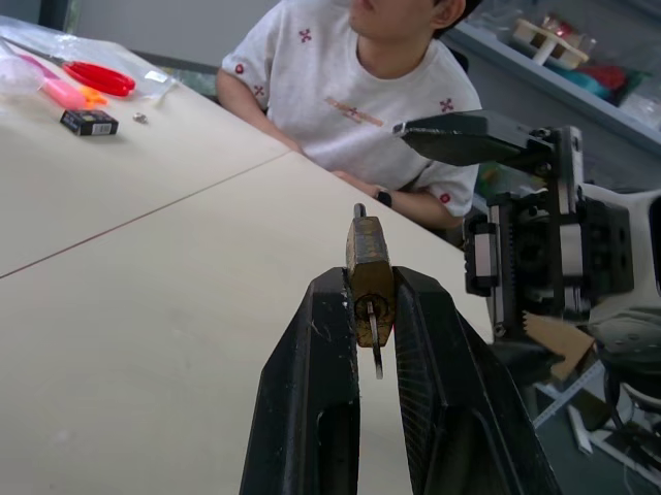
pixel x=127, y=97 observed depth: 53.7 centimeters
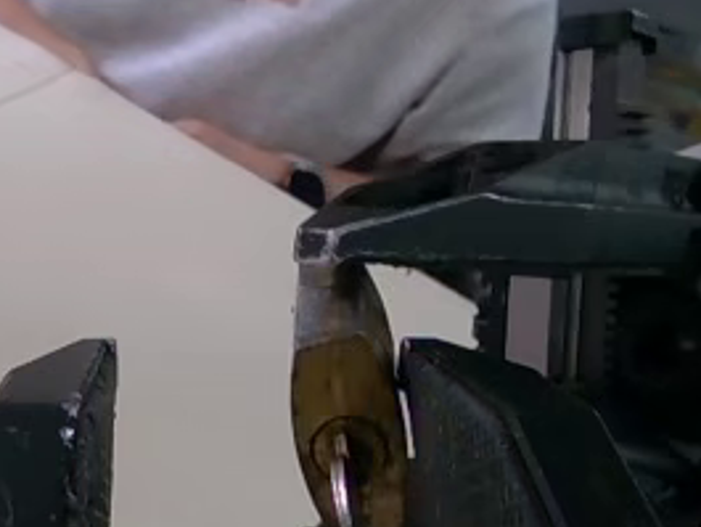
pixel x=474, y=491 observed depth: 8.5 centimeters
